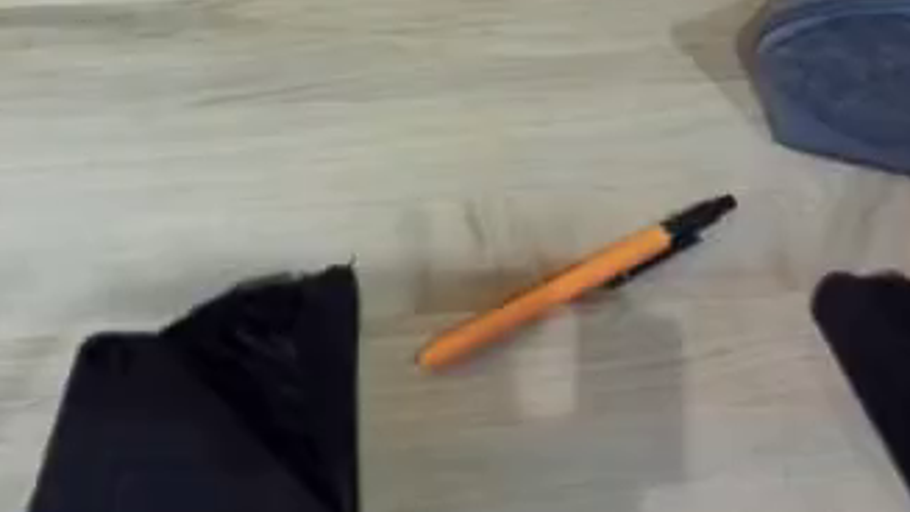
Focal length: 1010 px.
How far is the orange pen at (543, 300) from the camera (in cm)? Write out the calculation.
Physical span: about 14.9 cm
Endpoints: (420, 365), (736, 201)
Span in pixels = sqrt((736 - 420)^2 + (365 - 201)^2) = 356 px
Distance = focal length * physical span / span in pixels = 1010 * 14.9 / 356 = 42.3 cm
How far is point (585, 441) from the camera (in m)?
0.411
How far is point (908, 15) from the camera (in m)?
0.357
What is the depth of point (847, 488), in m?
0.414
